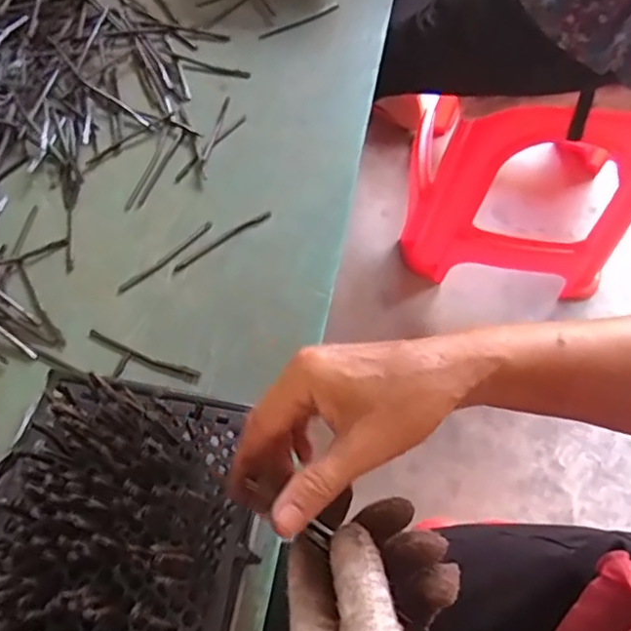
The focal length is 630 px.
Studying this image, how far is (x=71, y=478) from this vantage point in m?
0.343

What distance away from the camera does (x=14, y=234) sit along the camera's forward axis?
1.772ft

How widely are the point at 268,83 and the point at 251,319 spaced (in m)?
0.259

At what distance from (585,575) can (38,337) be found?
0.443 m

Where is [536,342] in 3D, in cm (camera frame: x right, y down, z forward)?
(11.6, 1.4, 32.8)

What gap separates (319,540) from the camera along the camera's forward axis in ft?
1.069

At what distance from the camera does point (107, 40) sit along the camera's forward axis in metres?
0.644

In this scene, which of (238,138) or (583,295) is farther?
(583,295)

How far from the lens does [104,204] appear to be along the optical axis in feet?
1.828

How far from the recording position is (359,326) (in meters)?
1.343

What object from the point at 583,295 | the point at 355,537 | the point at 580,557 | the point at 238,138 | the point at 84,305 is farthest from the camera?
the point at 583,295

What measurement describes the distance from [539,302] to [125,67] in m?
0.961

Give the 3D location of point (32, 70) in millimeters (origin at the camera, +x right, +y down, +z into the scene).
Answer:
(-274, -237, 611)

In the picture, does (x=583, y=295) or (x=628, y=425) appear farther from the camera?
(x=583, y=295)

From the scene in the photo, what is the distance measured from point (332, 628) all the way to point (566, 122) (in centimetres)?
80.7

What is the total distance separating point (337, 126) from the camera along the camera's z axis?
0.612m

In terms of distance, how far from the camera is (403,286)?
1290 mm

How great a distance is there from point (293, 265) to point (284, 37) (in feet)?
0.911

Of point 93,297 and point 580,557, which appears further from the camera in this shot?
point 93,297

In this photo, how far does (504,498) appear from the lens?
1.042m

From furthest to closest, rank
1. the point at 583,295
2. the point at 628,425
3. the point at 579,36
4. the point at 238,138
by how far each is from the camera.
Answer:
the point at 583,295 > the point at 579,36 > the point at 238,138 > the point at 628,425

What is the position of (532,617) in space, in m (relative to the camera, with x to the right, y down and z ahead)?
(0.149, 0.208, 0.433)

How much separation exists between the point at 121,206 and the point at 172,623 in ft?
1.159
